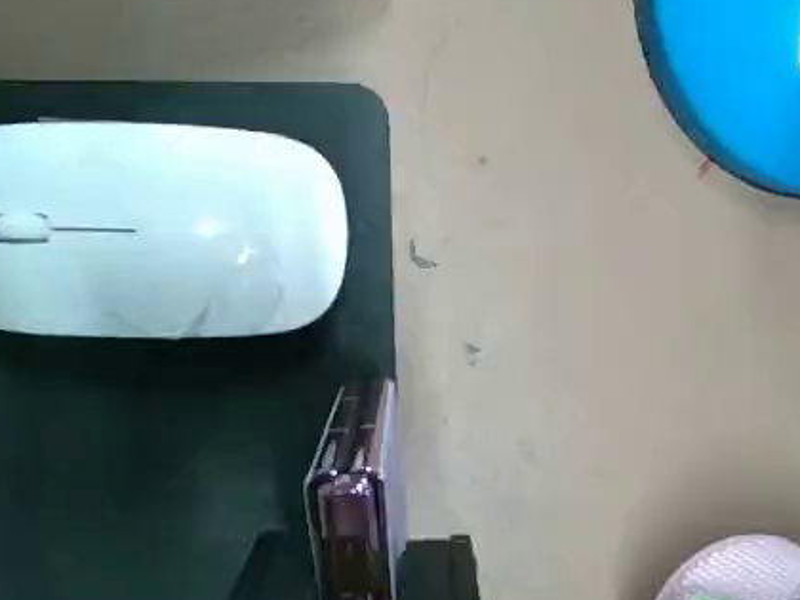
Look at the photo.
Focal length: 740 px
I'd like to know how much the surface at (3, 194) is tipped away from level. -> 8°
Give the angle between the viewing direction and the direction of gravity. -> 10°
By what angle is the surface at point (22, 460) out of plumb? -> 90°
